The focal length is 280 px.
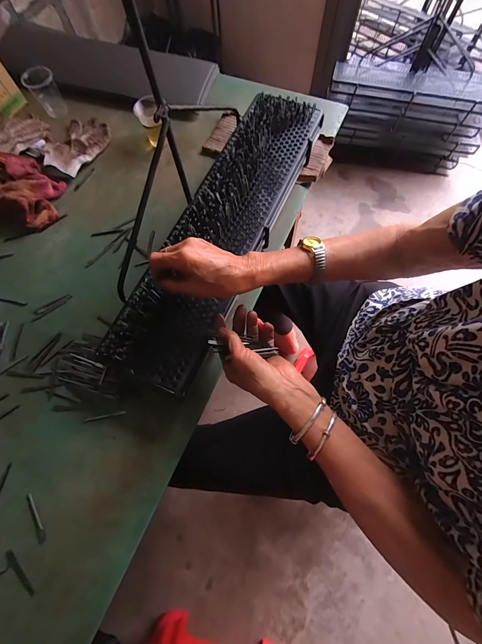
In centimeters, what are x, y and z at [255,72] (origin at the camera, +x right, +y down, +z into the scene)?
(6.9, -119.6, 133.1)

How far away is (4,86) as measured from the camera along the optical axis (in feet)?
2.147

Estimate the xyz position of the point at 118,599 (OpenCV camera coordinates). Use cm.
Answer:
(-33.3, 75.3, 75.2)

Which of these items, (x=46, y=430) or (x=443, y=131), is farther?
(x=443, y=131)

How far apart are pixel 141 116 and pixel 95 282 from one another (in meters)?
0.363

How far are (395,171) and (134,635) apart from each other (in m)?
2.031

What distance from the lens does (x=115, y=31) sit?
1.127 metres

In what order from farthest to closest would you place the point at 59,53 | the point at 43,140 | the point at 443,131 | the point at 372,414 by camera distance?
the point at 443,131
the point at 59,53
the point at 43,140
the point at 372,414

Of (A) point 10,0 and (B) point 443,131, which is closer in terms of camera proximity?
(A) point 10,0

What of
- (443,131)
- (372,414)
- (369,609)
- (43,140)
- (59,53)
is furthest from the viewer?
(443,131)

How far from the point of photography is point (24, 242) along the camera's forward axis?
21.90 inches

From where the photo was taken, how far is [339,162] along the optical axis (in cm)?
135.7

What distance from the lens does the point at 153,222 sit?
0.562m

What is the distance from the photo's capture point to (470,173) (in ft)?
4.986

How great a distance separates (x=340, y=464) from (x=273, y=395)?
96 mm

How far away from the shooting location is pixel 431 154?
1288 millimetres

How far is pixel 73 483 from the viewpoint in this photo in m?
0.407

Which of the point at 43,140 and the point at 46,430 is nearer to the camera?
the point at 46,430

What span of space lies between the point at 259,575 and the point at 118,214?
1.096 m

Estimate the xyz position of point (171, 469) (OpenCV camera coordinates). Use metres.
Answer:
(-0.105, 0.222, 0.417)

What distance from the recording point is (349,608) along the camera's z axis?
80.1 cm

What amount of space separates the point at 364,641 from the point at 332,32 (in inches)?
88.70

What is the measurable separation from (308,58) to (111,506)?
1.861m
